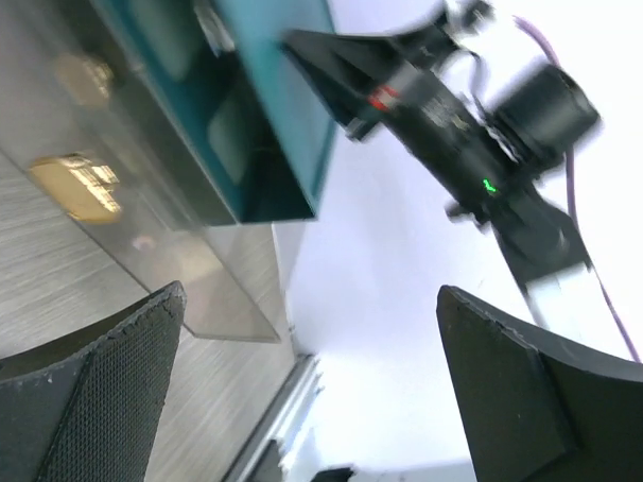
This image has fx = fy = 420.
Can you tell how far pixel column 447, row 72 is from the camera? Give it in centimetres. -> Close to 61 centimetres.
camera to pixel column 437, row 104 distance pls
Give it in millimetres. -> About 314 millimetres from the camera.
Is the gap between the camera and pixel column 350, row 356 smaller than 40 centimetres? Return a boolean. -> false
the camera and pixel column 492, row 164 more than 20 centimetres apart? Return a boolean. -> true
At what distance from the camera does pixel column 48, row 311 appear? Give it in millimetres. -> It's 295 millimetres away.
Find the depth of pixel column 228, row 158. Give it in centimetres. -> It's roughly 38 centimetres from the lens.
